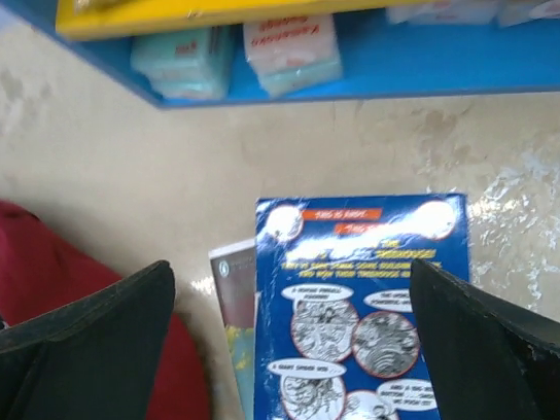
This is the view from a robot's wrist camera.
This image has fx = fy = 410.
Query: How far back from the lens is the blue book at column 358, row 327, in cm?
Result: Approximately 24.0 cm.
Query: Of the point at column 129, row 12 and the point at column 190, row 215, is the latter farther from the camera? Return a boolean.
Result: True
Query: Please tell me whether the point at column 311, row 1 or the point at column 45, row 121 is farther from the camera.
Result: The point at column 45, row 121.
Query: Which of these two is further from the camera: the point at column 399, row 127, the point at column 266, row 340?
Result: The point at column 399, row 127.
Query: What's the straight distance from the blue book at column 358, row 327 over to the point at column 266, row 340, in cm?
Result: Approximately 5.8 cm.
